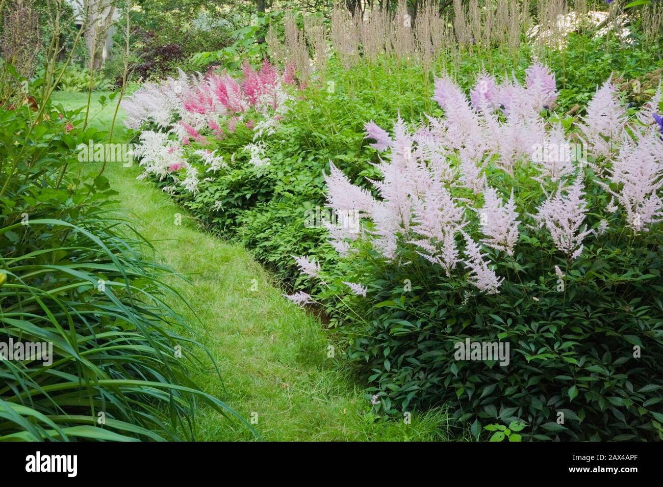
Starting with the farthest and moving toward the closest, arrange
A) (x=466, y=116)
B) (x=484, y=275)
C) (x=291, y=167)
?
(x=291, y=167)
(x=466, y=116)
(x=484, y=275)

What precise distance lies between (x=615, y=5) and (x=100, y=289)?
5.84 meters

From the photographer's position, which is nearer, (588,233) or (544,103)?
(588,233)

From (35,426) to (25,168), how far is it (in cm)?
136

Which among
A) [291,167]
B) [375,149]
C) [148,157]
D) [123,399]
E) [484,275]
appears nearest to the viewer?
[123,399]

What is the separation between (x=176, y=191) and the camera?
24.8 ft

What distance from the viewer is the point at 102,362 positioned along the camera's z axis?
8.52ft

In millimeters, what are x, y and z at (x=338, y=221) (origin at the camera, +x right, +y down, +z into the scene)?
(42, -135, 3686)

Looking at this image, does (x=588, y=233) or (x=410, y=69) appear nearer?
(x=588, y=233)

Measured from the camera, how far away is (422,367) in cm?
325

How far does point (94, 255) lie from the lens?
3.29 m

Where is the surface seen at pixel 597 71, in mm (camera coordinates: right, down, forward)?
(2827, -1829, 6430)

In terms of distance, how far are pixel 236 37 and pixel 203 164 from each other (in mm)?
6002

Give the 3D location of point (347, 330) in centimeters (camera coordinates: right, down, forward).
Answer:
(10, 54, 373)

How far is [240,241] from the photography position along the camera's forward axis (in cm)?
589

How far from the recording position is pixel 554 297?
9.71 feet

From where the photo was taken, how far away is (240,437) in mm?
2861

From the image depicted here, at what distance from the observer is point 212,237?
6.04 meters

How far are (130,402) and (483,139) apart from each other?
2.38m

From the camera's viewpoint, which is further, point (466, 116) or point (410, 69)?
point (410, 69)

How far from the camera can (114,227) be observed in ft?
16.3

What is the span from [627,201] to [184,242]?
404 cm

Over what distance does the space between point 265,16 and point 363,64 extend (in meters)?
3.85
